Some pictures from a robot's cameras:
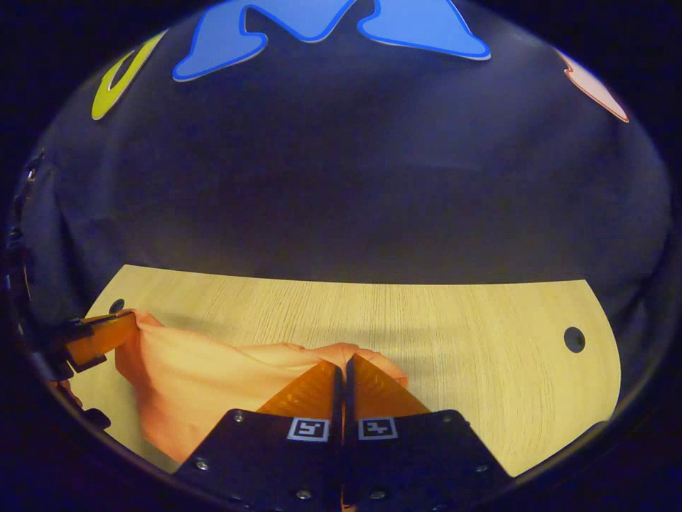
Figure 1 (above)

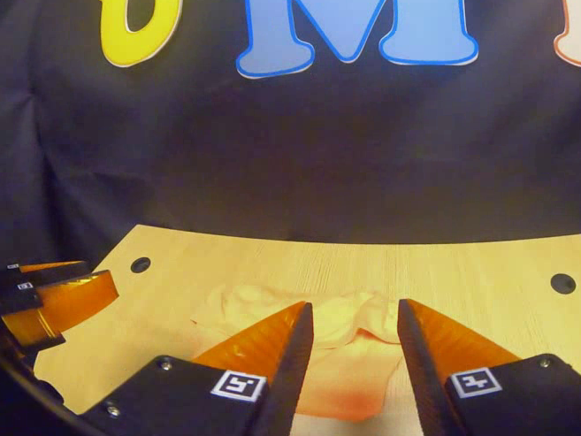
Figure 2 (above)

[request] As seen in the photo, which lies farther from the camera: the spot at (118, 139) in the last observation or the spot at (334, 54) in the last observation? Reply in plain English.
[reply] Of the spot at (118, 139) in the last observation and the spot at (334, 54) in the last observation, the camera is farther from the spot at (118, 139) in the last observation.
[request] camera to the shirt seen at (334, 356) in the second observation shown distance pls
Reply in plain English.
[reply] The shirt seen at (334, 356) in the second observation shown is at a depth of 0.347 metres.
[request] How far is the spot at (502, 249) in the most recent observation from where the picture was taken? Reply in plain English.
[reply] Seen from the camera, the spot at (502, 249) in the most recent observation lies at a depth of 0.432 metres.
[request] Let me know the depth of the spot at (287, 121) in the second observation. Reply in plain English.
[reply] The camera sees the spot at (287, 121) in the second observation at a depth of 0.423 metres.
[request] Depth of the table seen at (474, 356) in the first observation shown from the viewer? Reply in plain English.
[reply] From the lens, the table seen at (474, 356) in the first observation shown is about 0.205 metres away.
